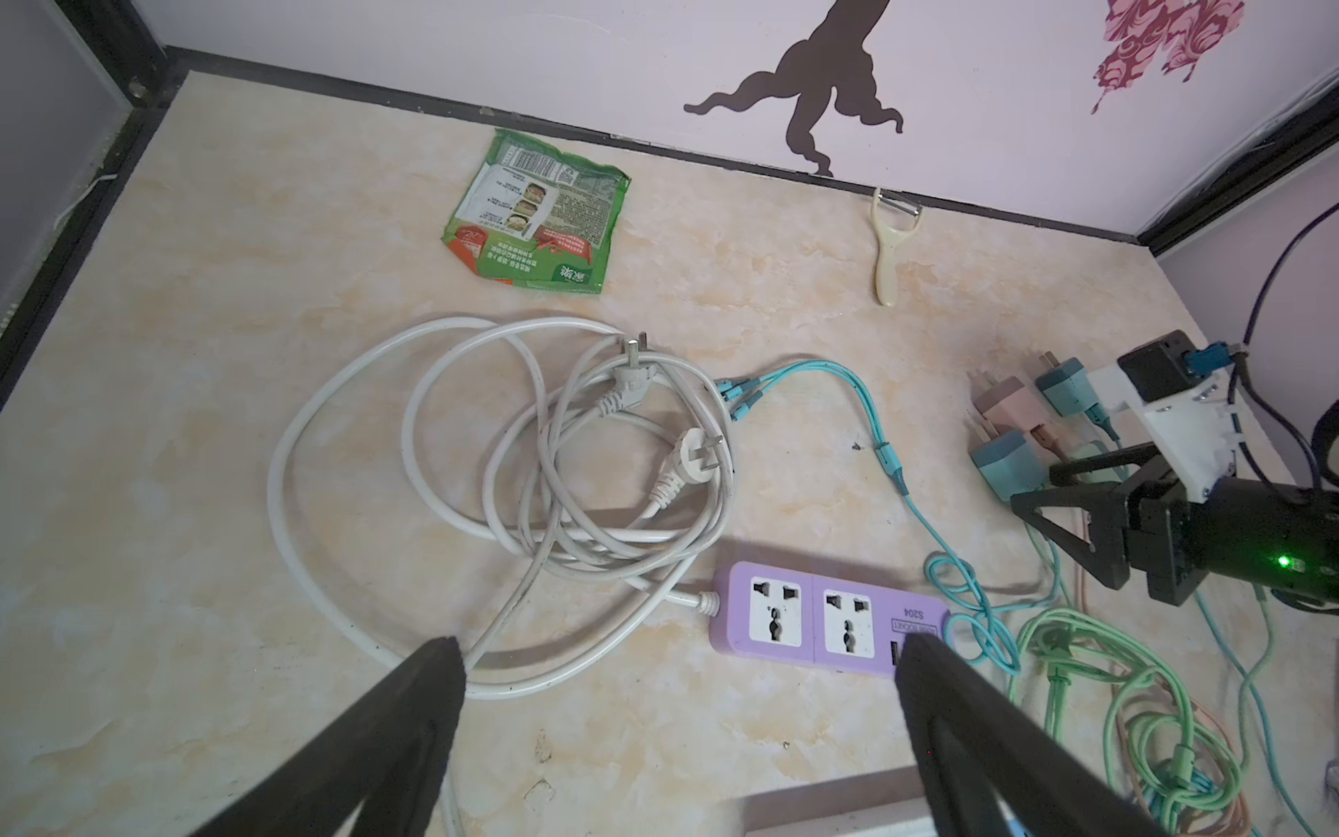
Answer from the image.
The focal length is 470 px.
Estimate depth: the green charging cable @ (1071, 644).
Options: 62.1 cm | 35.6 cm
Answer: 35.6 cm
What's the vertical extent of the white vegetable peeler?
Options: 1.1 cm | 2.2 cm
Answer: 2.2 cm
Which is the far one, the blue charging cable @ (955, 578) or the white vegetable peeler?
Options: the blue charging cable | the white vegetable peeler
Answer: the white vegetable peeler
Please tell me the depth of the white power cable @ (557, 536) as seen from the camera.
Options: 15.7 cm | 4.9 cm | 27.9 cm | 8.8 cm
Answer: 27.9 cm
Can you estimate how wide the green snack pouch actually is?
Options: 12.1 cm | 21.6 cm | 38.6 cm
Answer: 12.1 cm
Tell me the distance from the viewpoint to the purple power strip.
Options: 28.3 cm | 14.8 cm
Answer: 28.3 cm
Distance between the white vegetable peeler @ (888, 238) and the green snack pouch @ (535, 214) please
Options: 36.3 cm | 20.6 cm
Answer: 36.3 cm
